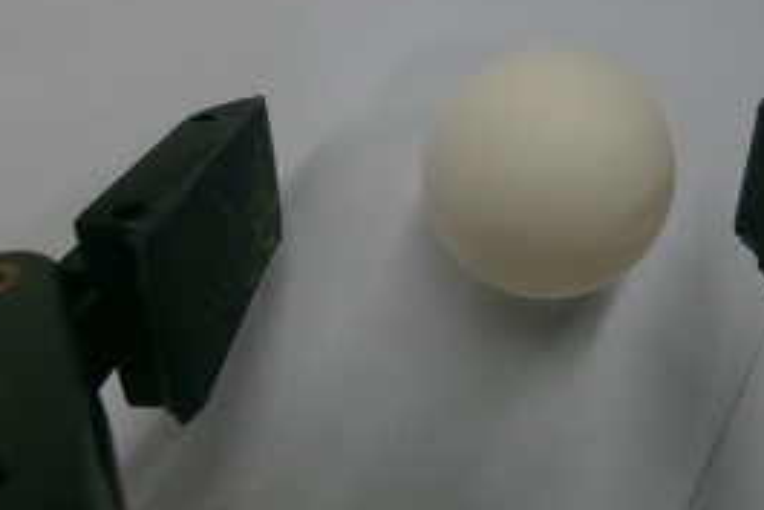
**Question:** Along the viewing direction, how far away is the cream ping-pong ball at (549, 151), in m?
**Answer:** 0.083 m.

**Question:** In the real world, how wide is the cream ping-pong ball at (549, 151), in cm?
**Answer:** 3.7 cm.

